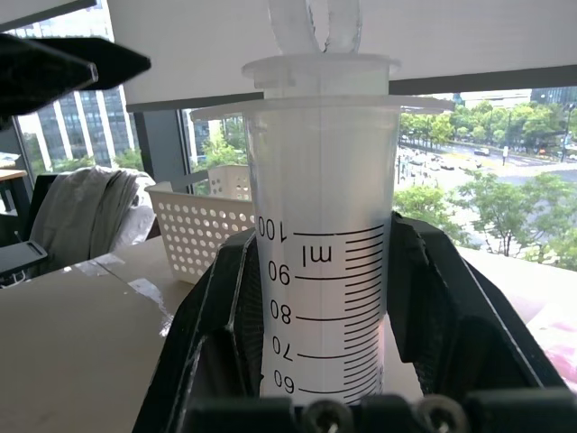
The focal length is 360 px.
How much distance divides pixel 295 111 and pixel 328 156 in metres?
0.012

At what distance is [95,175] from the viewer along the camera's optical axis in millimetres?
1107

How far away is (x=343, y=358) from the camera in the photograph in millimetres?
89

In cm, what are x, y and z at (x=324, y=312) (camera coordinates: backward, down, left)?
(-8.4, 2.2, -0.9)

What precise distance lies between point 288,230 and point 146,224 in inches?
40.68

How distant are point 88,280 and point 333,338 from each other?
0.505 m

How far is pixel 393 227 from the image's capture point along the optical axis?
3.44 inches

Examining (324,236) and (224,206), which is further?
(224,206)

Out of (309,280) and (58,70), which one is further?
(58,70)

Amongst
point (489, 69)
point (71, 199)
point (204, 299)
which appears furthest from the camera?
point (71, 199)

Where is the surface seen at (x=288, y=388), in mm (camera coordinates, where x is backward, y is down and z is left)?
(-95, 46, -1)

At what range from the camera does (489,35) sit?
0.539 m

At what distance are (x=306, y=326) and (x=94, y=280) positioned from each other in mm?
496

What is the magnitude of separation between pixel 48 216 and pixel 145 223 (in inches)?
14.65

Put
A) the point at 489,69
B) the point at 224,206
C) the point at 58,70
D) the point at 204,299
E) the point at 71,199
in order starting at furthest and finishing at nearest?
the point at 71,199
the point at 489,69
the point at 224,206
the point at 58,70
the point at 204,299

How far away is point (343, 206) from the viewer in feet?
0.254

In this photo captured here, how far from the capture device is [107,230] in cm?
102.6

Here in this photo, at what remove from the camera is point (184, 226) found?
1.410 ft

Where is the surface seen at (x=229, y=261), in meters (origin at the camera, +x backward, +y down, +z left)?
(-0.078, 0.010, 0.012)

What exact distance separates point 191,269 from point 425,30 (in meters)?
0.541

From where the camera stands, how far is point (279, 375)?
0.096 m

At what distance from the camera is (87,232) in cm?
105.9

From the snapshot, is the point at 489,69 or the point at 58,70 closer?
the point at 58,70
